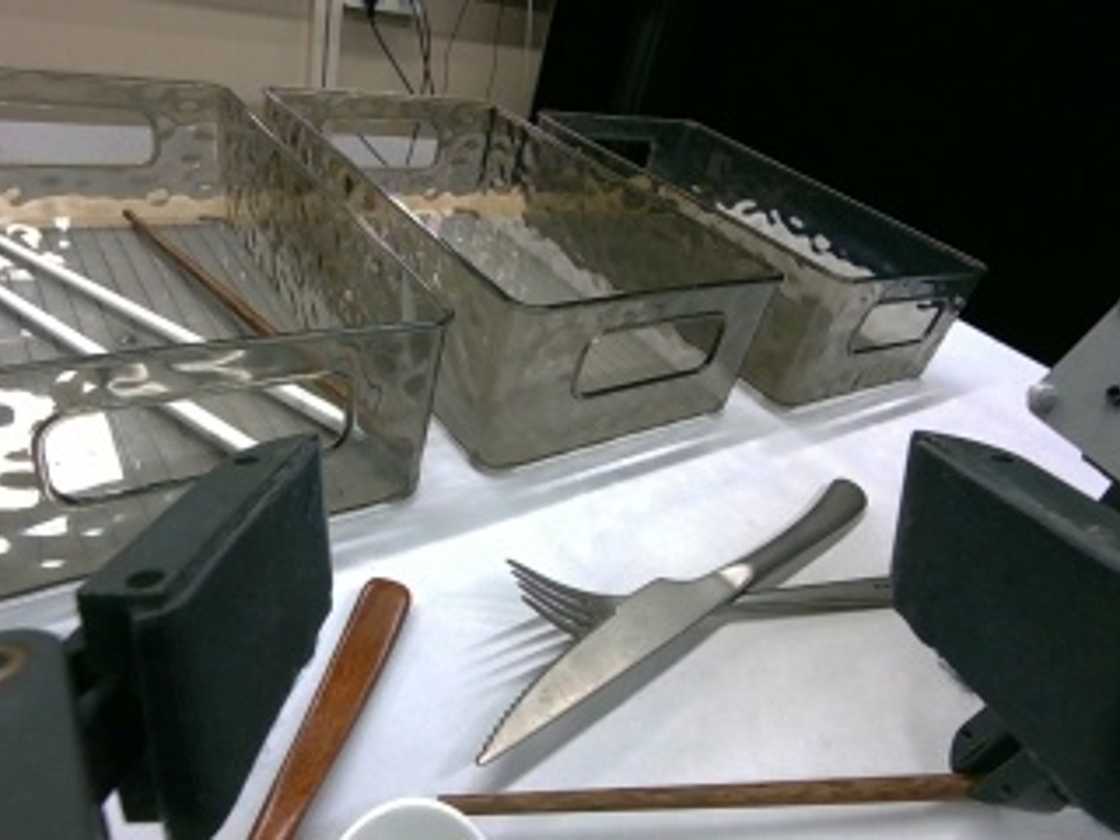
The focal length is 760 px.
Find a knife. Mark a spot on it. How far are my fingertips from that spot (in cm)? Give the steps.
Where the fingertips would meet: at (617, 470), depth ≈ 11.4 cm
Knife: at (670, 603), depth ≈ 25.6 cm
Ahead = object depth - fingertip depth = 25.6 - 11.4 = 14.2 cm
Right of the fingertips ≈ 3.0 cm
Down from the fingertips ≈ 5.4 cm
Distance = sqrt(ahead^2 + right^2 + down^2) = sqrt(14.2^2 + 3.0^2 + 5.4^2) = 15.5 cm
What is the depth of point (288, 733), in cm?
20.0
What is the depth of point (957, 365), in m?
0.510
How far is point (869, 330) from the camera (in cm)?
40.3
